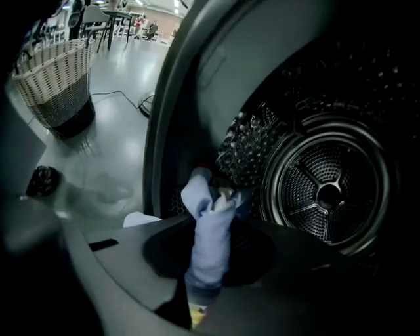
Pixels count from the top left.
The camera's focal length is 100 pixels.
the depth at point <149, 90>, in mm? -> 676 mm from the camera.
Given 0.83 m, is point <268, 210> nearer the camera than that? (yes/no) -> yes
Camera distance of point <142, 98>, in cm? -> Roughly 56.3 cm.
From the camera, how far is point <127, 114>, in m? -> 0.485 m from the camera.
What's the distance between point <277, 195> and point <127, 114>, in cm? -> Approximately 95.2 cm.
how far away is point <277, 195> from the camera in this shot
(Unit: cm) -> 38.1 cm from the camera.
